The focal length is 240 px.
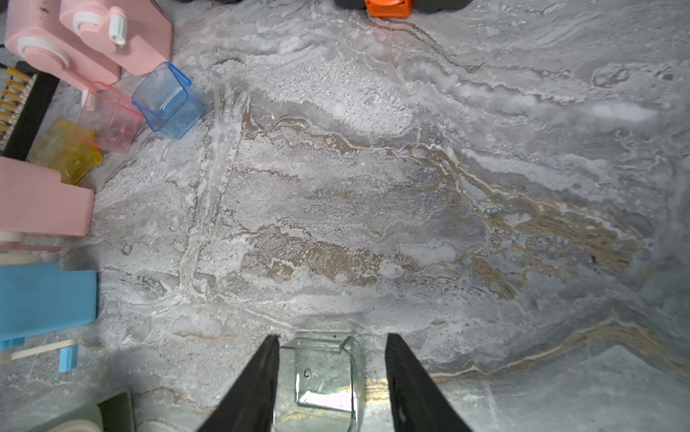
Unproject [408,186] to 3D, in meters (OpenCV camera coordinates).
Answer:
(0.058, -0.019, 0.192)

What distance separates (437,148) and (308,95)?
0.417 feet

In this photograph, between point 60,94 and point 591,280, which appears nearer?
point 591,280

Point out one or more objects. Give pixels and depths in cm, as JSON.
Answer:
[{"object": "grey tray", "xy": [320, 382], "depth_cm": 18.2}]

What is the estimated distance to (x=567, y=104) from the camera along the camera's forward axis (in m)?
0.173

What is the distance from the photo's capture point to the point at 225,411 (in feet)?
0.199

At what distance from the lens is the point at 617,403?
0.457 feet

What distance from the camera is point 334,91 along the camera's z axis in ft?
0.736

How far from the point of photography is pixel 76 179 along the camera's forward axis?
0.290m

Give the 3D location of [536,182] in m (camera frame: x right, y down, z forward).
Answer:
(0.142, -0.019, 0.169)

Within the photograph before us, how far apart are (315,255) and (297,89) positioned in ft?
0.492

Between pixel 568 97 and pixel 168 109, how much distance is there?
36.4 centimetres

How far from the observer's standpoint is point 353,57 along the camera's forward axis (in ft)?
0.741

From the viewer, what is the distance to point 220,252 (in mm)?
224

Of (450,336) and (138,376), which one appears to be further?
(138,376)

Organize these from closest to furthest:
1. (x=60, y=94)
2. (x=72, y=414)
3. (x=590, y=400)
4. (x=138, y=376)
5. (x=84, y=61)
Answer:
(x=590, y=400) → (x=72, y=414) → (x=138, y=376) → (x=84, y=61) → (x=60, y=94)

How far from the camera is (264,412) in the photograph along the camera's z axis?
7.9 cm

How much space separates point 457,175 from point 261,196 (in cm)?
16.6
